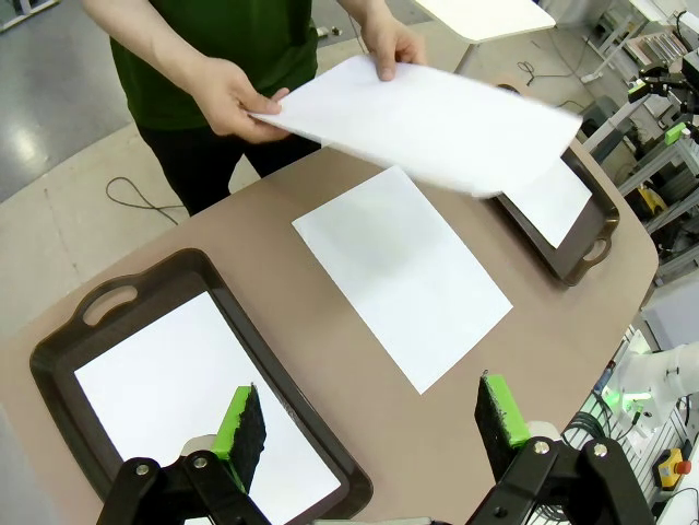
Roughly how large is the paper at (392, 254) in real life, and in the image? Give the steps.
Real size ≈ 29.5 cm
Endpoints: (345, 193), (467, 351)
Size in pixels = sqrt((467 - 345)^2 + (351 - 193)^2) = 200 px
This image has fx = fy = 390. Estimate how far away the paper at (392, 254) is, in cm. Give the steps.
Depth = focal length * real size / size in pixels = 390 * 29.5 / 200 = 57.5 cm
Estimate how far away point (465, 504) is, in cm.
46.0
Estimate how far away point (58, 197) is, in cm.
135.2
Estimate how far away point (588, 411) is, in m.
0.711
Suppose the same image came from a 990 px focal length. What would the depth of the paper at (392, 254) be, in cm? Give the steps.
Depth = focal length * real size / size in pixels = 990 * 29.5 / 200 = 146.0 cm
